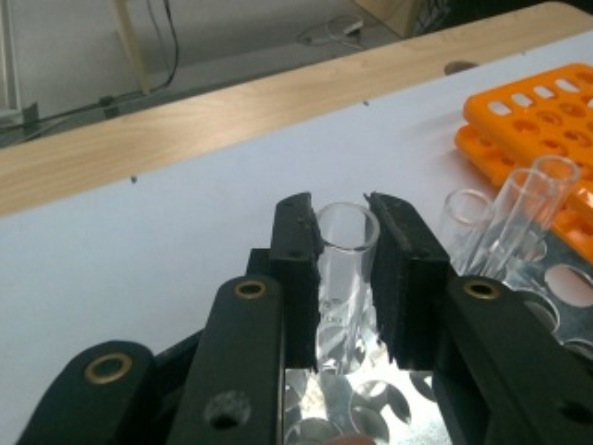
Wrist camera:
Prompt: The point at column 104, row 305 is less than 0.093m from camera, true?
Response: nope

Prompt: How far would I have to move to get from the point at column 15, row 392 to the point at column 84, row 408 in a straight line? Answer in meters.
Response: 0.186m

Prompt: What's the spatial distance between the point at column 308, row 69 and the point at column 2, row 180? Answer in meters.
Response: 0.292m

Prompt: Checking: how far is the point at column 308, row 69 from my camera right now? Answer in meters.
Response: 0.419m

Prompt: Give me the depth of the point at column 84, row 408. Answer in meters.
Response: 0.053m

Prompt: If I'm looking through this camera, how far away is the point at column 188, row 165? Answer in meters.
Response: 0.295m

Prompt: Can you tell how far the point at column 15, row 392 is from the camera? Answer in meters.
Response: 0.194m

